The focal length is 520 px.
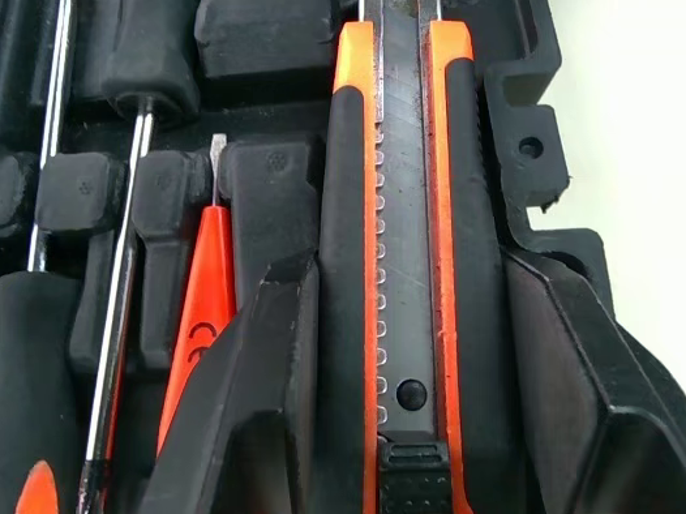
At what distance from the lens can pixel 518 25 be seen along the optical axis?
11.4 centimetres

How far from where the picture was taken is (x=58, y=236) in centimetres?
11.6

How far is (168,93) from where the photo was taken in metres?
0.12

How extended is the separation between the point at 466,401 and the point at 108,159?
0.301 ft

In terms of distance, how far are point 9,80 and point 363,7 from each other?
0.09 m

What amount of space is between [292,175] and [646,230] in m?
0.09

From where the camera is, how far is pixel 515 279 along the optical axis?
0.273 ft

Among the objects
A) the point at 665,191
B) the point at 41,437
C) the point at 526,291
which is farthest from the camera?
the point at 665,191

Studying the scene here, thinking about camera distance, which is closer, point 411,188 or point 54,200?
point 411,188

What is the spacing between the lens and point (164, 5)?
0.13 m

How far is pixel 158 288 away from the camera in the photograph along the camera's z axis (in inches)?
4.22

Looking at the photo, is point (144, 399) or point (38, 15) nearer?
point (144, 399)

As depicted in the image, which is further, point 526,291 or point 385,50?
point 385,50

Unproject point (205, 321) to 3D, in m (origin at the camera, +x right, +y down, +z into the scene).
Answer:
(-0.027, 0.013, 0.105)

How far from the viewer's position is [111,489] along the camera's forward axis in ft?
0.35

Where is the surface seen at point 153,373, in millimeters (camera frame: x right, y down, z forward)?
(-39, 24, 109)

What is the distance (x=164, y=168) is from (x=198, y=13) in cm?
4.2

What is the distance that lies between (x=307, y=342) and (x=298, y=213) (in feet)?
0.13

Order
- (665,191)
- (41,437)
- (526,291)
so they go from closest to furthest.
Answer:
1. (526,291)
2. (41,437)
3. (665,191)

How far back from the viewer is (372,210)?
9.0 centimetres

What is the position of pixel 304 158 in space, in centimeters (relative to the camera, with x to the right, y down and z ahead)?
(-0.8, -2.1, 11.2)

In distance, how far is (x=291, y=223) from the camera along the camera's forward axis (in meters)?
0.11

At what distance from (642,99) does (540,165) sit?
55 millimetres
